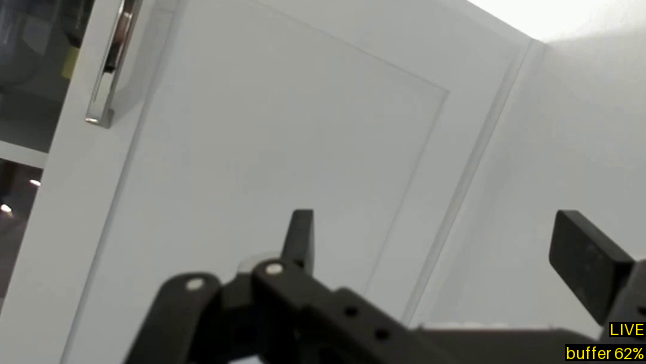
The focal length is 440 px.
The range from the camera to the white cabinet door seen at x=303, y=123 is 445 mm.
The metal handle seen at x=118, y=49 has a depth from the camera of 364 mm.
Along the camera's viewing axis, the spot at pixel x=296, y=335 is 99 mm out.
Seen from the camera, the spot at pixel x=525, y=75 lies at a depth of 493 mm.
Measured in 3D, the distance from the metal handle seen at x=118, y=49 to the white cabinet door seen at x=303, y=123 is 173 mm.
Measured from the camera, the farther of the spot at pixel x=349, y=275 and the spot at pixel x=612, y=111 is the spot at pixel x=349, y=275.
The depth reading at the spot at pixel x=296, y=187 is 464 mm.
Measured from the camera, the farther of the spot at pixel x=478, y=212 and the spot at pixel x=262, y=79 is the spot at pixel x=478, y=212.
